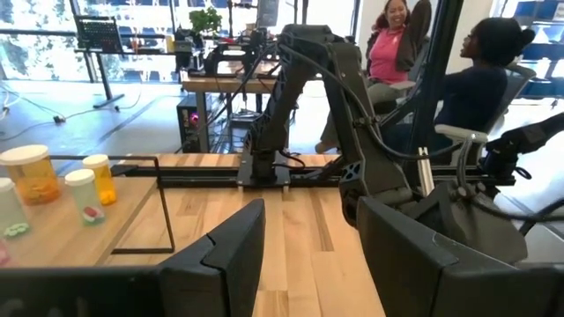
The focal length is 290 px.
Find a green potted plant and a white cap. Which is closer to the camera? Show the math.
Green potted plant: at (204, 18), depth ~ 194.1 cm
White cap: at (79, 177), depth ~ 30.7 cm
Compare the depths: 30.7 < 194.1
Closer: white cap
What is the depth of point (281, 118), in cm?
57.2
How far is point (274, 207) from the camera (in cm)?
63.0
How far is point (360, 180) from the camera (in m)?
0.319
